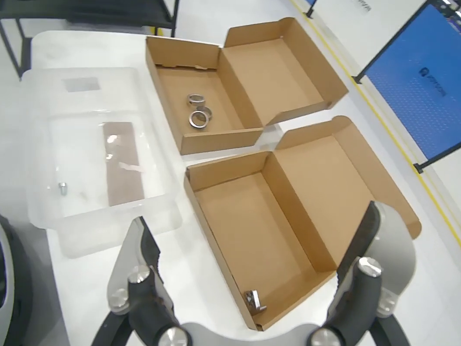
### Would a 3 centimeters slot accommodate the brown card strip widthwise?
No

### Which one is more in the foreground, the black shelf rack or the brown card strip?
The brown card strip

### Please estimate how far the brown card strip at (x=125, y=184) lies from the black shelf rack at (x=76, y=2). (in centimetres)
126.6 centimeters

